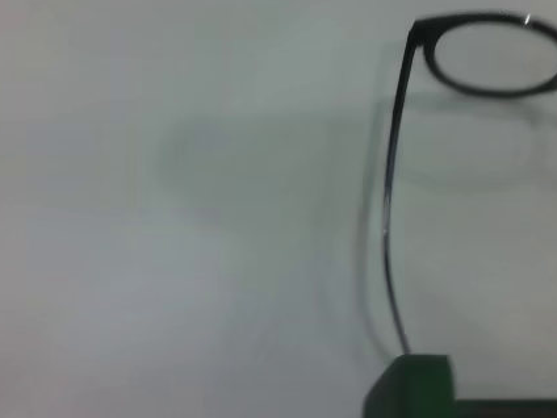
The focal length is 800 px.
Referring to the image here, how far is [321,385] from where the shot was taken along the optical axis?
0.319 metres

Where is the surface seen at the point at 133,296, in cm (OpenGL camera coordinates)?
(-6.3, -3.8, -35.0)

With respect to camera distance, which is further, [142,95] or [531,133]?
[142,95]

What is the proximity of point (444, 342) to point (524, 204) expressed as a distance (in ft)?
0.223

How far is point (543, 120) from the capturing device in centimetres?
34.9

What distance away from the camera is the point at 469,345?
31.5 cm

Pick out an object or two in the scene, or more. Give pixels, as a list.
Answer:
- glasses [515,28]

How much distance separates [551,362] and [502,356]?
17 mm

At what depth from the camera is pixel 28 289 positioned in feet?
1.184

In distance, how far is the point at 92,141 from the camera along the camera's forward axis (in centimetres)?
38.9

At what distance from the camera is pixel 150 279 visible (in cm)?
35.2

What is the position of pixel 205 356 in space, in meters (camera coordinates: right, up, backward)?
(-0.030, -0.061, -0.332)

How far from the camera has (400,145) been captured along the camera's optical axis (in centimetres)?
35.7

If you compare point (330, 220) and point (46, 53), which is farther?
point (46, 53)

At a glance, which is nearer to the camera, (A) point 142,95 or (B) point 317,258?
(B) point 317,258

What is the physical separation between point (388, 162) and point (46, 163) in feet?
0.540

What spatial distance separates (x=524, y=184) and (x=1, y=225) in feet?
0.780

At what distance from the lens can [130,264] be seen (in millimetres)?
357
